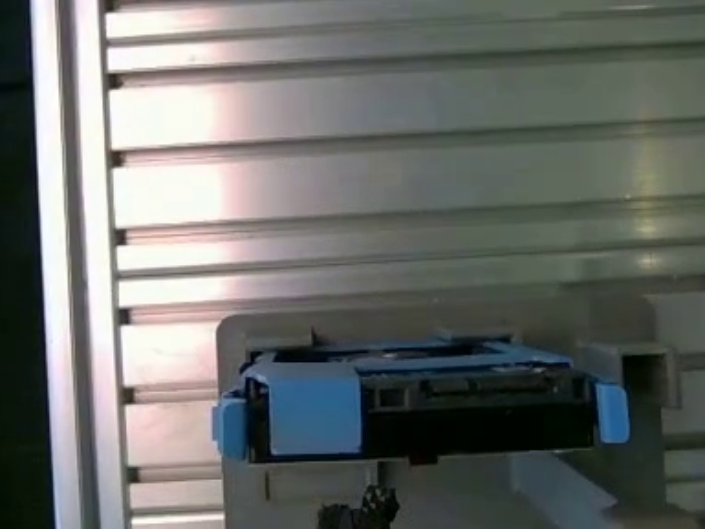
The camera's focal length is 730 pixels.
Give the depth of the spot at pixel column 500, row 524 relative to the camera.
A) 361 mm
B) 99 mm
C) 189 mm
A)
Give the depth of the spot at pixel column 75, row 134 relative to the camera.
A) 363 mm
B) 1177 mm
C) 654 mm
A)
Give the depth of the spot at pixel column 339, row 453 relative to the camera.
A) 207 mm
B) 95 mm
A)
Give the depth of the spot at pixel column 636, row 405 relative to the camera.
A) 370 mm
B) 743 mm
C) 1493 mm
A)
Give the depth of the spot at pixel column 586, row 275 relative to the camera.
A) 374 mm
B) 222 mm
A)
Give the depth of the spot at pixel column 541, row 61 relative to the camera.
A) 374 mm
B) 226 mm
A)
